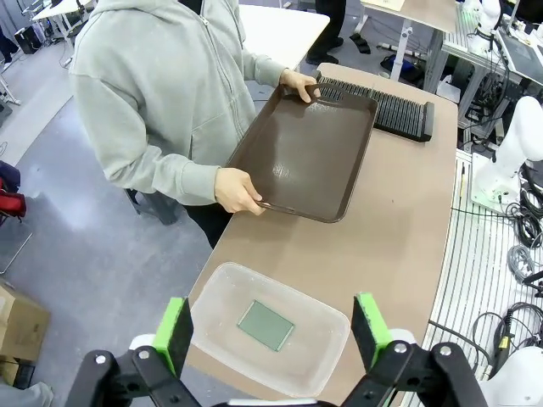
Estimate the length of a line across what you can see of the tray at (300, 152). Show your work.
Real size ≈ 28.3 cm
Edge pixels: (248, 129), (359, 165)
Apparent size = √((359 − 248)² + (165 − 129)²) = 117 px
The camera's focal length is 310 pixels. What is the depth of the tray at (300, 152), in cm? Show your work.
Depth = focal length × real size ÷ apparent size = 310 × 28.3 ÷ 117 = 75.0 cm
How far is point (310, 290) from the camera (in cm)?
74.0
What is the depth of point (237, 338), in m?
0.693
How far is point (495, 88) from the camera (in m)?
1.913
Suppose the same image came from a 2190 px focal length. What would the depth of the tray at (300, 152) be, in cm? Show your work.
Depth = focal length × real size ÷ apparent size = 2190 × 28.3 ÷ 117 = 529.7 cm
